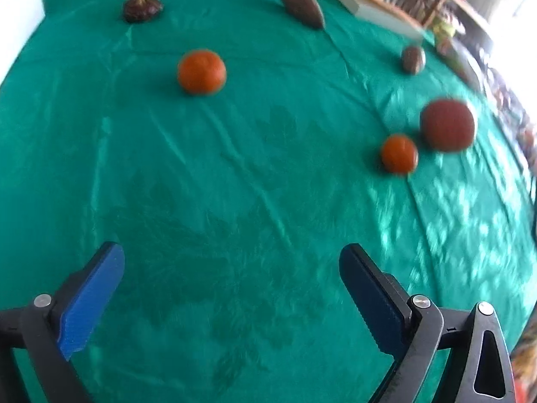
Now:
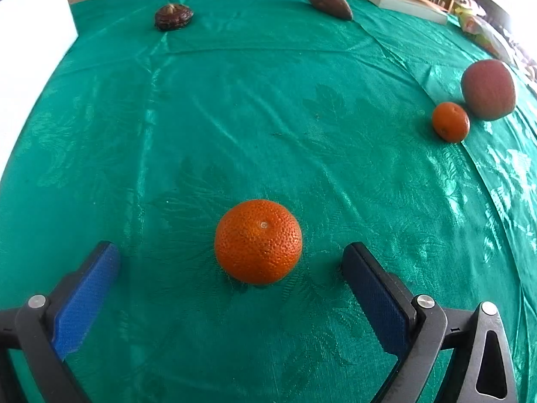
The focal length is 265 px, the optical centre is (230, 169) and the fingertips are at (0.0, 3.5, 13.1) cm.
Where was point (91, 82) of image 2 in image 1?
[52, 76]
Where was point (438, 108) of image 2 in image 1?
[389, 139]
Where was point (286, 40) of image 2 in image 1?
[250, 47]
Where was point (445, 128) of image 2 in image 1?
[392, 161]
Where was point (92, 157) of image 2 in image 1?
[49, 163]
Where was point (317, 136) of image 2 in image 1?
[263, 160]
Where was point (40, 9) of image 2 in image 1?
out of view
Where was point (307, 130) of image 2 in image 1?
[253, 153]
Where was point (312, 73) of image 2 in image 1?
[270, 88]
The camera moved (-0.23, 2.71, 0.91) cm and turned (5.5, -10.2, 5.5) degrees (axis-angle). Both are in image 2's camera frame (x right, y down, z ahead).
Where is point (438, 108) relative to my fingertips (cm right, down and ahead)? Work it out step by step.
Same point in image 1: (389, 139)
Lens distortion: too large to triangulate
Depth ≈ 15.2 cm
Right of the camera ≈ 15.9 cm
Down from the camera ≈ -4.6 cm
Offset = (right, down, depth) − fingertips = (15.9, -4.6, 15.2) − (0.0, 3.5, 13.1) = (15.9, -8.1, 2.1) cm
Is that point where the fingertips would close? no
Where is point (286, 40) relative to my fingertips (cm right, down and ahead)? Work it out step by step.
Same point in image 1: (250, 47)
Lens distortion: too large to triangulate
Depth ≈ 23.1 cm
Right of the camera ≈ 5.4 cm
Down from the camera ≈ -12.5 cm
Offset = (right, down, depth) − fingertips = (5.4, -12.5, 23.1) − (0.0, 3.5, 13.1) = (5.4, -16.0, 10.0) cm
Is that point where the fingertips would close? no
